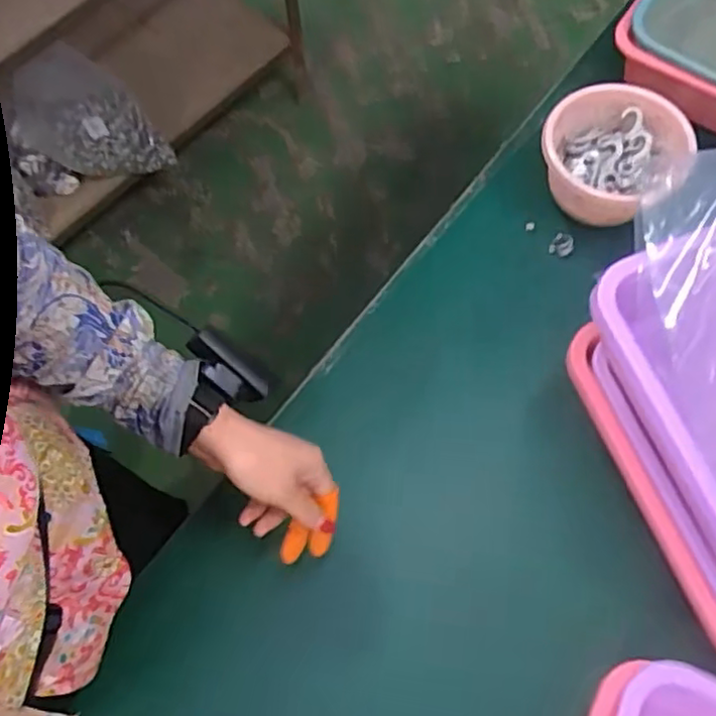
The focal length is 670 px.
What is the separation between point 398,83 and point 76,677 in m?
1.683

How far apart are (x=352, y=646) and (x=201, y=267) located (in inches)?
48.36

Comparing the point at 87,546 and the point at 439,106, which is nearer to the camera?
the point at 87,546

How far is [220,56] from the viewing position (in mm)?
1600

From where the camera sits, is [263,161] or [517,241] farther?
[263,161]

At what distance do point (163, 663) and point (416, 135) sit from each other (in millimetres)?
1456

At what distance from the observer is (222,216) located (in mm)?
1676

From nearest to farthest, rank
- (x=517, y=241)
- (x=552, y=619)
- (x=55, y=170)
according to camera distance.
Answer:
(x=552, y=619) → (x=517, y=241) → (x=55, y=170)

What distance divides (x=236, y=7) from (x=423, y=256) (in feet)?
3.711

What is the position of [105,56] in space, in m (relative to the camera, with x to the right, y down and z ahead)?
(-0.589, -0.703, 1.572)

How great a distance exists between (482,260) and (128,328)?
0.418 meters

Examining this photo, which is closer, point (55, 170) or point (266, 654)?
point (266, 654)

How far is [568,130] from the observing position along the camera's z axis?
29.56 inches

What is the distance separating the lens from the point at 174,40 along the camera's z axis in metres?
1.578

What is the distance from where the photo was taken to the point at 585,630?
1.943ft

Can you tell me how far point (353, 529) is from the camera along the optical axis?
0.668 metres

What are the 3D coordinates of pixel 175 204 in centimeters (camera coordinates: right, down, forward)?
(-46.2, -39.0, 170.6)

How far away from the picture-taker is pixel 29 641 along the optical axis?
374mm

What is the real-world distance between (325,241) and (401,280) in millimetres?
860

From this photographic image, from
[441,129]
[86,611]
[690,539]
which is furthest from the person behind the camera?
[441,129]

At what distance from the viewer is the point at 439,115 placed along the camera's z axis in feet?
5.698

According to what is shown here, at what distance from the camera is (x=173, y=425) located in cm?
48.2

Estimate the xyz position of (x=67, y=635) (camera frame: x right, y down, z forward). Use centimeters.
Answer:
(-18.9, 18.0, 43.6)
